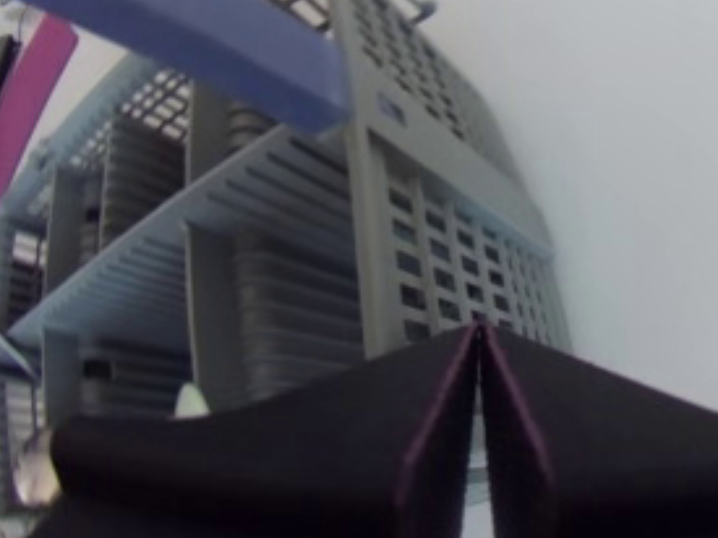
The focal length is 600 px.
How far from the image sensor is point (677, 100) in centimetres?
18.4

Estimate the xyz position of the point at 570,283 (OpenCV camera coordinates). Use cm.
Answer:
(7.3, 0.6, 19.8)

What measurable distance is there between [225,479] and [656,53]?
212mm

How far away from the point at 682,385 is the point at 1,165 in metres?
0.775

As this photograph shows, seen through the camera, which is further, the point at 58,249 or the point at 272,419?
the point at 58,249

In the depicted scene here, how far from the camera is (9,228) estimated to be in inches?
11.38

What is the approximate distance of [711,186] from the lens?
0.172 m

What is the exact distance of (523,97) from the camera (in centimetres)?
22.5

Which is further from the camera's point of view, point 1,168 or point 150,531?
point 1,168

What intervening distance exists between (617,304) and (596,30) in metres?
0.112

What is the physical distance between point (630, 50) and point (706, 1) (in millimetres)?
38

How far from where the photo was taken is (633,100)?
0.641ft

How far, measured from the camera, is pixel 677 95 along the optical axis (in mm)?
184

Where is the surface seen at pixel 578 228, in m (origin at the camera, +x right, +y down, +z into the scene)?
(0.077, -0.014, 0.201)

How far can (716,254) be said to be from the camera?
16.8 cm

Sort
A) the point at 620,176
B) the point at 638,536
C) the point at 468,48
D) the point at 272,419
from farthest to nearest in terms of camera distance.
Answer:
the point at 468,48 → the point at 620,176 → the point at 272,419 → the point at 638,536

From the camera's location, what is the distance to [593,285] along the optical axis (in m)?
0.193

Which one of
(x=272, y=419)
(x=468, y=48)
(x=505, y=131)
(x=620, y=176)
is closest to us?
(x=272, y=419)

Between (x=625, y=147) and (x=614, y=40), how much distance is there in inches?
1.87

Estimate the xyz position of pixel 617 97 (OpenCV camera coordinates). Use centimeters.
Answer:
(9.5, -6.3, 19.9)

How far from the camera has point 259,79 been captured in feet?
0.409

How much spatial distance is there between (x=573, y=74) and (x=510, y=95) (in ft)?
0.091

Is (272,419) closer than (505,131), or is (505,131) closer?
(272,419)
